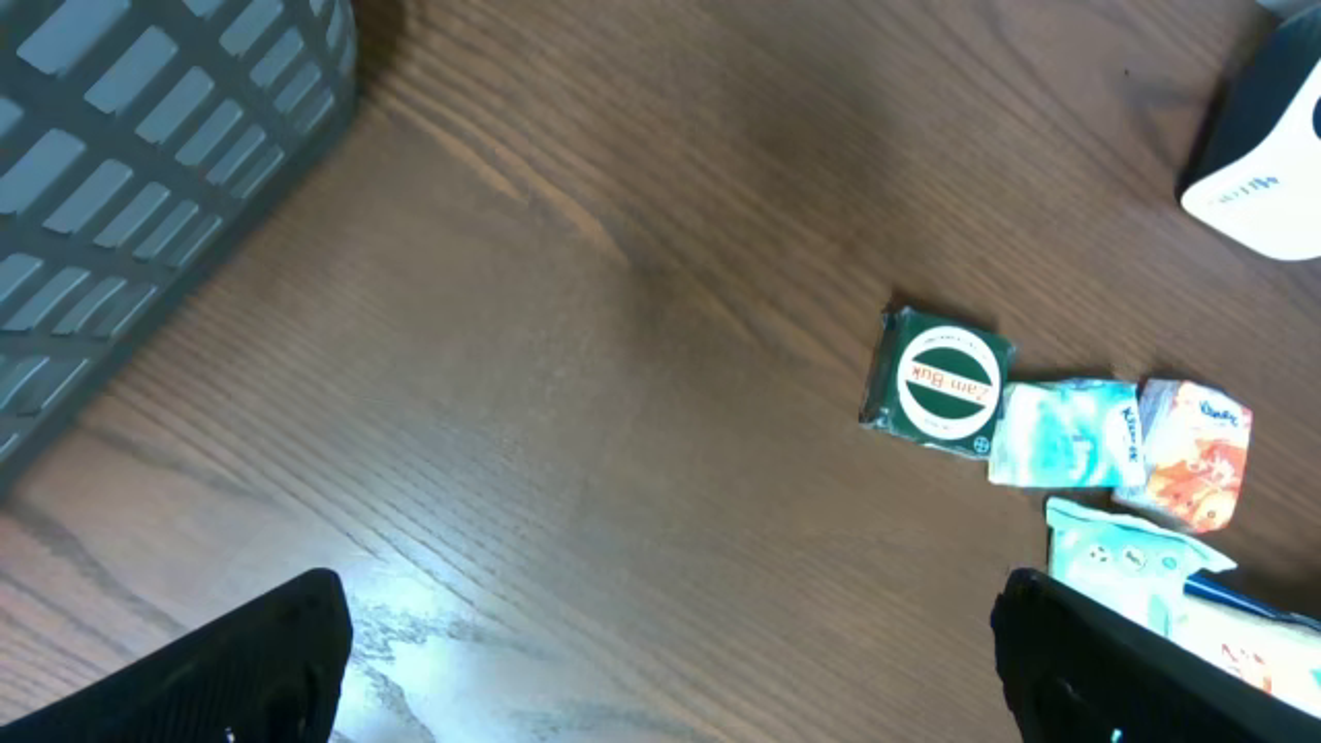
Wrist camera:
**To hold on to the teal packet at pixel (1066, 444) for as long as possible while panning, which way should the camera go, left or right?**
Right.

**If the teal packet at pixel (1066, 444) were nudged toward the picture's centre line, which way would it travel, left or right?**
Left.

